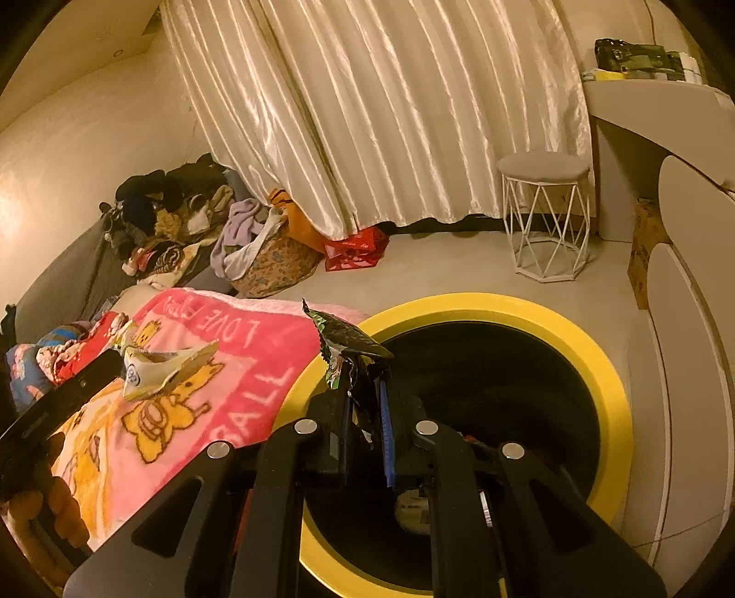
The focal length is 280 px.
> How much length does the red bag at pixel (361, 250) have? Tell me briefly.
Around 349 mm, longest side.
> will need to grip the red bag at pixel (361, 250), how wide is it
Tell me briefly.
About 183 mm, judging by the image.
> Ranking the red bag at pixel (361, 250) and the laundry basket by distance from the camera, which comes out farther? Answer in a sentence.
The red bag is more distant.
